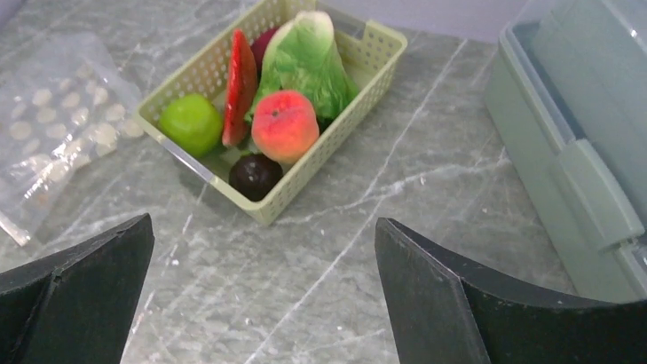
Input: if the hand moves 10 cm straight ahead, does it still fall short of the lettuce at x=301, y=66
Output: Yes.
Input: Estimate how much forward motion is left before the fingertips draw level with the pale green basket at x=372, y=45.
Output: Approximately 38.1 cm.
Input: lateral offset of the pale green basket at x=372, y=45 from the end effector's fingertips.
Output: Right by 12.9 cm.
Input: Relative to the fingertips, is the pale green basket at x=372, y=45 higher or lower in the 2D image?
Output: Higher.
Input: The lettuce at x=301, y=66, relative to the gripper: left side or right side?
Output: Right.
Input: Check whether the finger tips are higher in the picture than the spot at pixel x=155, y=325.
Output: Yes.
